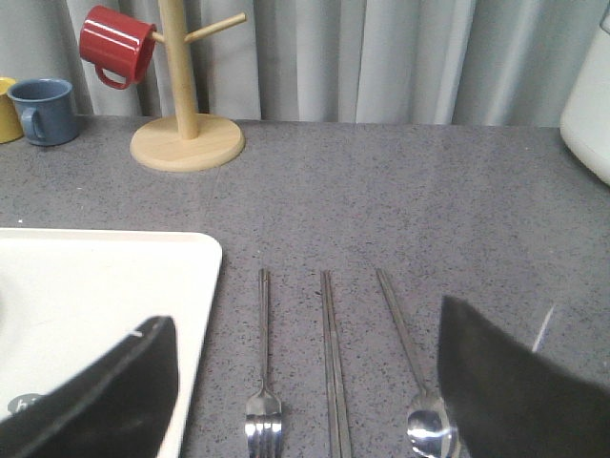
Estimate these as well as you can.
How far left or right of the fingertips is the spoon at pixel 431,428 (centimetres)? 8.5 centimetres right
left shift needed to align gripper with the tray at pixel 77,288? Yes
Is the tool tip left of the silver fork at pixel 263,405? No
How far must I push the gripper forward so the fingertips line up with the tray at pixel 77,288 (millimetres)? 274 millimetres
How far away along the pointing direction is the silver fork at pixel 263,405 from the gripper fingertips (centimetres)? 17.2 centimetres
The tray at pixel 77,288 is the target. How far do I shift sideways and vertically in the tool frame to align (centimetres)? 20.5 centimetres left / 13.6 centimetres down
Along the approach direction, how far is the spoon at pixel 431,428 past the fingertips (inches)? 6.3 inches
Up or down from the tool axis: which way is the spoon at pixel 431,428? Down
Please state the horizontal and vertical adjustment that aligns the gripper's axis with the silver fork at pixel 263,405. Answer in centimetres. 3.2 centimetres left / 17.4 centimetres down
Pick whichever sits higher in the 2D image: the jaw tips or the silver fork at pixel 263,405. The jaw tips
